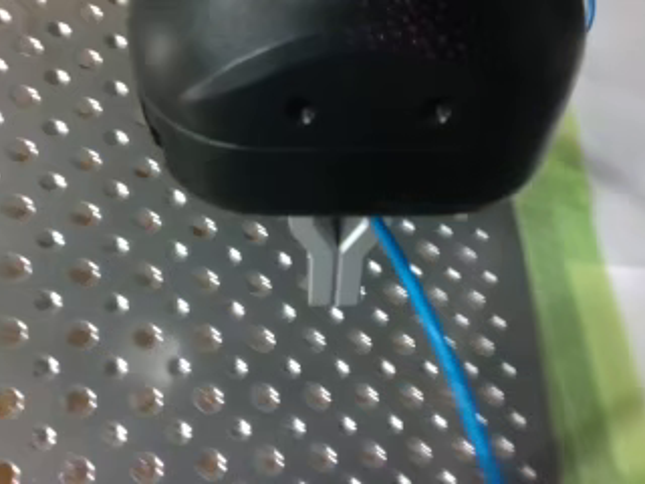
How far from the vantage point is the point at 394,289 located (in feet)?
0.81

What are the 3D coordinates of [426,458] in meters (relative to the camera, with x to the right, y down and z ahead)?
(0.038, 0.080, 0.227)

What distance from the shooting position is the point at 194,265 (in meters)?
0.21

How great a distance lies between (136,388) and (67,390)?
20 mm

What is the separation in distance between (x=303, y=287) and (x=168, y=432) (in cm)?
7.2

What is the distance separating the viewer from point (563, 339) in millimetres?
284

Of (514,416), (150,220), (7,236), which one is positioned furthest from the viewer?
(514,416)

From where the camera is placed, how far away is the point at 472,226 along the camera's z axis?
11.12 inches

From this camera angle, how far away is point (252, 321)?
21.5 cm

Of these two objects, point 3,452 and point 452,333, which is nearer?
point 3,452

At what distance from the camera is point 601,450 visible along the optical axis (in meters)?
0.27

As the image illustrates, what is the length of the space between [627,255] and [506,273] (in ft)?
0.29

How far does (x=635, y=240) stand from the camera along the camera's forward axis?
0.34m

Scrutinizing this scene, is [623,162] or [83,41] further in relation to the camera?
[623,162]

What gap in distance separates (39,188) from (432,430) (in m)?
0.17

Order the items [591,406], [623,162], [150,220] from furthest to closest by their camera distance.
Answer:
[623,162] > [591,406] > [150,220]

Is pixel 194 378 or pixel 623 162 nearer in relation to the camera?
pixel 194 378

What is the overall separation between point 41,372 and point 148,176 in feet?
0.25

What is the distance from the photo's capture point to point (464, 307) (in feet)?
0.86

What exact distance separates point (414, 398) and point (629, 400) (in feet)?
0.40

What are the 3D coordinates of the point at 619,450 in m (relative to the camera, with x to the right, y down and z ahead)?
(0.131, 0.092, 0.276)

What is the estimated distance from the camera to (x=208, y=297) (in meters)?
0.21

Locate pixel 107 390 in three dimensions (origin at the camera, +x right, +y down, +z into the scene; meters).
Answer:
(-0.066, 0.046, 0.184)
